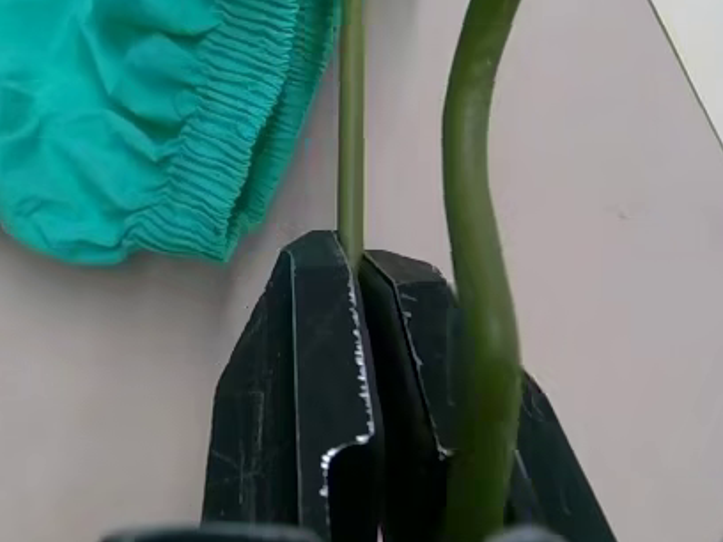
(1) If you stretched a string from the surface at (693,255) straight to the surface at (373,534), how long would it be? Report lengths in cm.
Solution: Approx. 27.5 cm
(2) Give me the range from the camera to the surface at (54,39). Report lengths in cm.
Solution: Approx. 16.6 cm
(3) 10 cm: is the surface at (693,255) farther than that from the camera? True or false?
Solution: True
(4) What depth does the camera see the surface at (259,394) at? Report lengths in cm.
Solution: Approx. 6.5 cm
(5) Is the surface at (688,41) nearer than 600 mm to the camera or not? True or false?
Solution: True
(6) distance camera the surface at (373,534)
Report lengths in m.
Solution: Approx. 0.063 m
